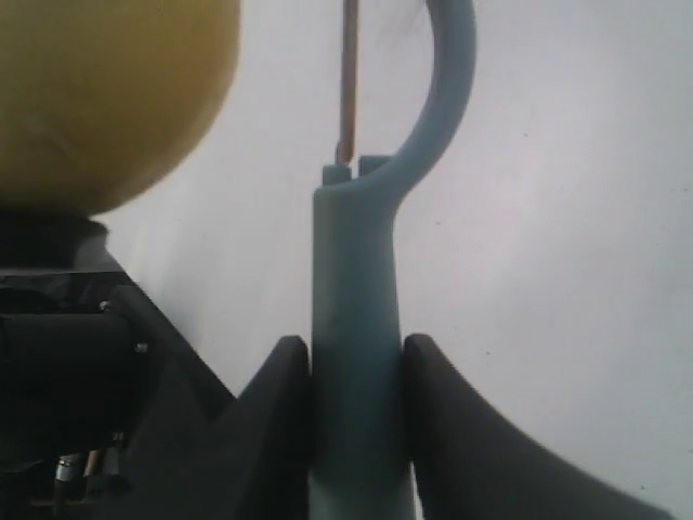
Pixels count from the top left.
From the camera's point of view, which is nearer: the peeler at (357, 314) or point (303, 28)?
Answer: The peeler at (357, 314).
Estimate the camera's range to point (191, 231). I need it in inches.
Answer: 15.6 in.
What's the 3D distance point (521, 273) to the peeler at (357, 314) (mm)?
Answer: 122 mm.
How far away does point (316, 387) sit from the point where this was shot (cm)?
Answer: 10.7 cm.
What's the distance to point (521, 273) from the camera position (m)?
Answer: 0.210 m.
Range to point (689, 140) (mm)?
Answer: 176 mm.
